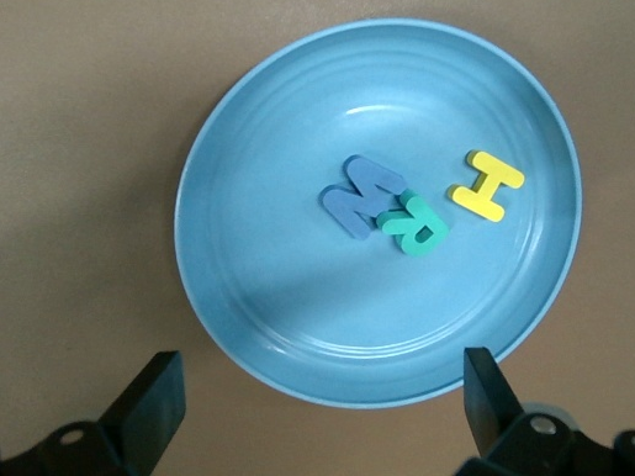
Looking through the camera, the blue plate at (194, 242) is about 22 centimetres away.
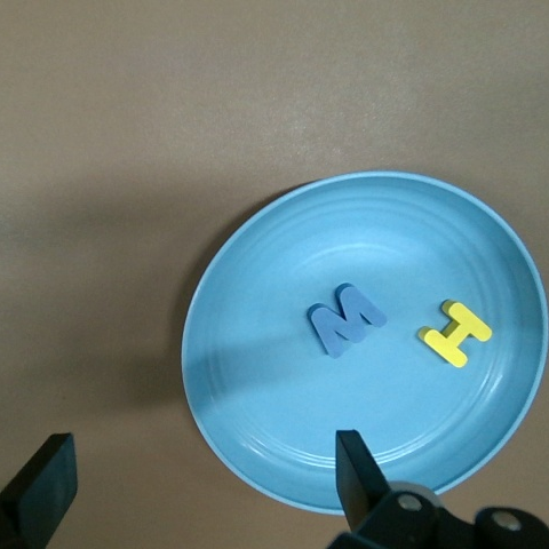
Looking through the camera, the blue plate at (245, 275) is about 24 centimetres away.
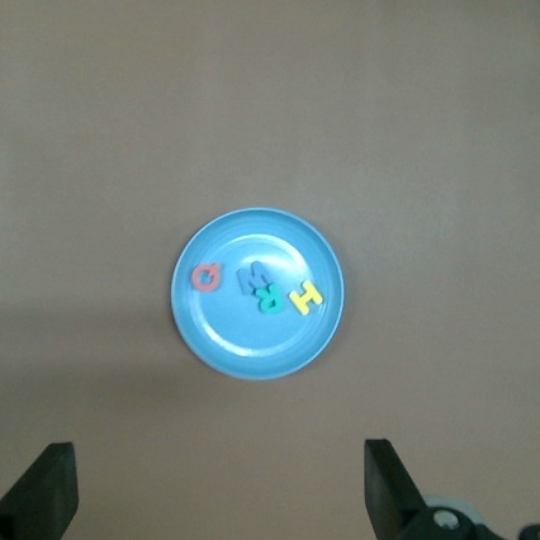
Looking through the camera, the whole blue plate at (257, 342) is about 58 centimetres away.
